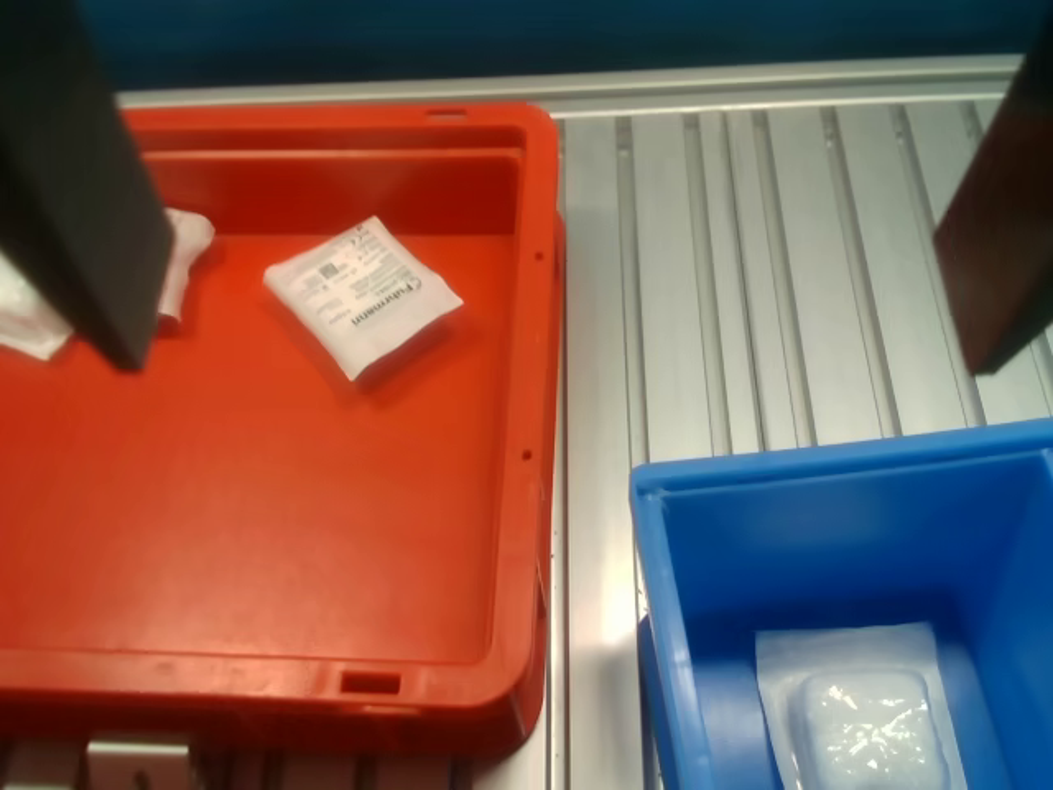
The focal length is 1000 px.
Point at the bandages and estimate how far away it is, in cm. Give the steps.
Location: (364, 295)
Opposite edges: (312, 332), (407, 250)
Apparent size = sqrt((407 - 312)**2 + (332 - 250)**2) = 125 px
Physical size ~ 6.6 cm
Depth = focal length * physical size / apparent size = 1000 * 6.6 / 125 = 52.8 cm
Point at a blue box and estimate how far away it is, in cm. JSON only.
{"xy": [823, 496], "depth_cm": 35.1}
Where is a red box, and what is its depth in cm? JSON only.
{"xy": [331, 682], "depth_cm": 35.8}
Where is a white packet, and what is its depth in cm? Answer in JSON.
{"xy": [856, 724], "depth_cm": 37.9}
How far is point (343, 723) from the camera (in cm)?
38.1
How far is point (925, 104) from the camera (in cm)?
60.0
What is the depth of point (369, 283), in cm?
51.7
